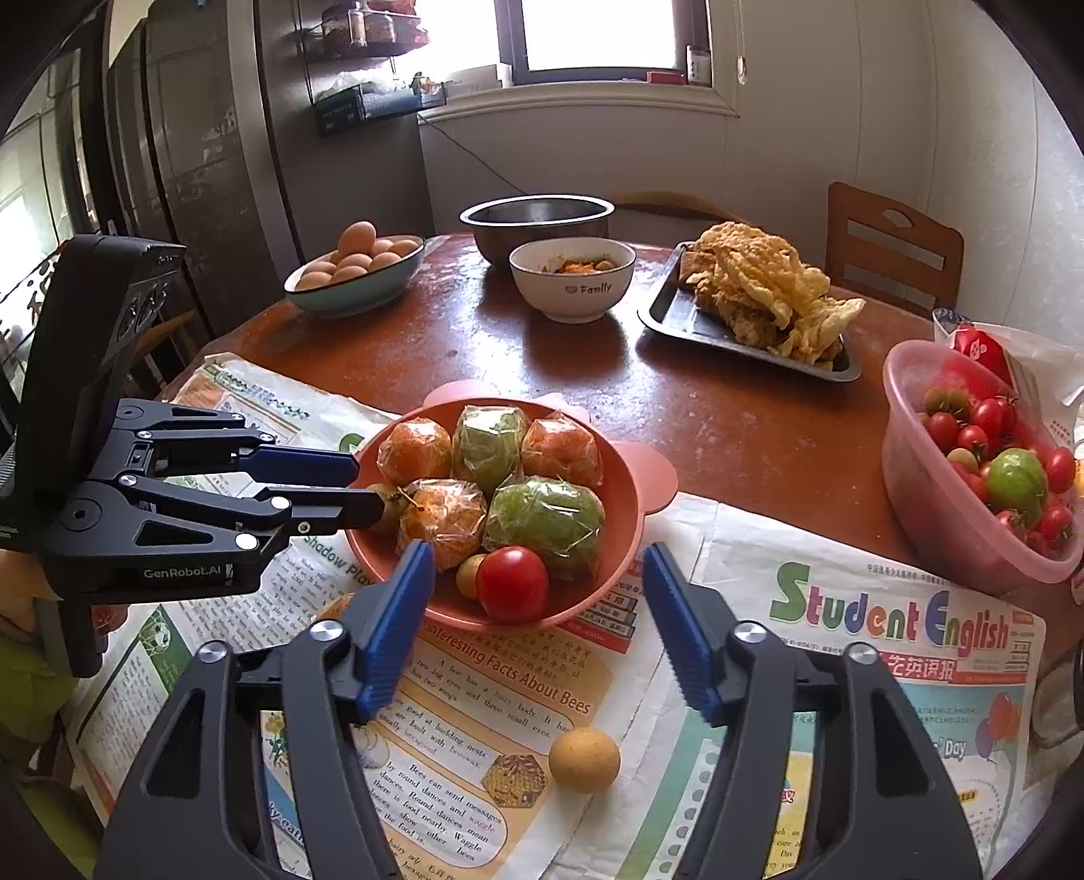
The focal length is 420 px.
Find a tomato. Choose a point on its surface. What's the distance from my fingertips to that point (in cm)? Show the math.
Where the fingertips would meet: at (541, 561), depth ≈ 12.9 cm
Tomato: at (512, 583), depth ≈ 14.6 cm
Forward = object depth - fingertip depth = 14.6 - 12.9 = 1.7 cm
Right of the fingertips ≈ -1.0 cm
Down from the fingertips ≈ 1.3 cm
Distance = sqrt(forward^2 + right^2 + down^2) = sqrt(1.7^2 + (-1.0)^2 + 1.3^2) = 2.4 cm
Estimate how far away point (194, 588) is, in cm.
8.7
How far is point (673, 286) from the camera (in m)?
0.406
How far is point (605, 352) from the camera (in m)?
0.330
